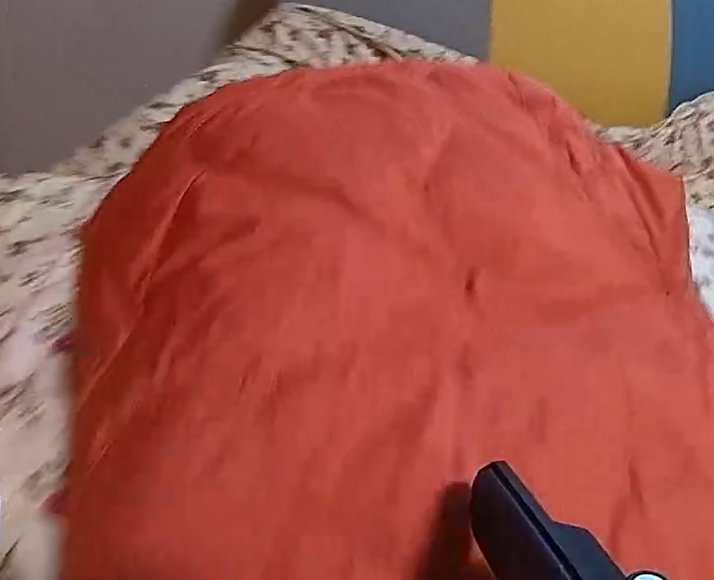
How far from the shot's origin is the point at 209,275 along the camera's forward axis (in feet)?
0.501

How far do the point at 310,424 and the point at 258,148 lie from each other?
0.100 m

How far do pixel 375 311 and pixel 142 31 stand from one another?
1.408 metres

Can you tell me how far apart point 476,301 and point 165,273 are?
3.50 inches

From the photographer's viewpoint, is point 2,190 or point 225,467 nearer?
point 225,467

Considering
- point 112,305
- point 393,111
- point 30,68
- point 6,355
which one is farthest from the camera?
point 30,68

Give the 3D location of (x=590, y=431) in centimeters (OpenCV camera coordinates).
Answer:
(6.0, 3.4, 13.3)

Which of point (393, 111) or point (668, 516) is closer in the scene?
point (668, 516)

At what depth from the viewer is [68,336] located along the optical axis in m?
0.290

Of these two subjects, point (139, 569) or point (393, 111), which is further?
point (393, 111)

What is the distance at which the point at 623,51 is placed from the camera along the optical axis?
0.928 meters

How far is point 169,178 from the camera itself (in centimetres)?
19.0

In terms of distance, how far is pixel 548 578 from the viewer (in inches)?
3.16

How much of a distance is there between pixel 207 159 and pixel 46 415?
15.5 cm

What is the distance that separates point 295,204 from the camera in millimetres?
168

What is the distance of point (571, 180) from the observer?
7.89 inches

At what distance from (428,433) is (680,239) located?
0.161 metres

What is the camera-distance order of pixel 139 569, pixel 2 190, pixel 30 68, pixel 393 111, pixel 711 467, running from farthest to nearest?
1. pixel 30 68
2. pixel 2 190
3. pixel 393 111
4. pixel 711 467
5. pixel 139 569

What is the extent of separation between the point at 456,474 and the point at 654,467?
2.35 inches

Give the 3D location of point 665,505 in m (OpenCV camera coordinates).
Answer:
(0.082, 0.053, 0.125)

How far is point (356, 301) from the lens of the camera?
0.148 meters

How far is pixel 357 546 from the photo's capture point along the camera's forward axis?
4.28 inches

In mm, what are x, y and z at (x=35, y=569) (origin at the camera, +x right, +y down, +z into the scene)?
(-120, 110, 178)
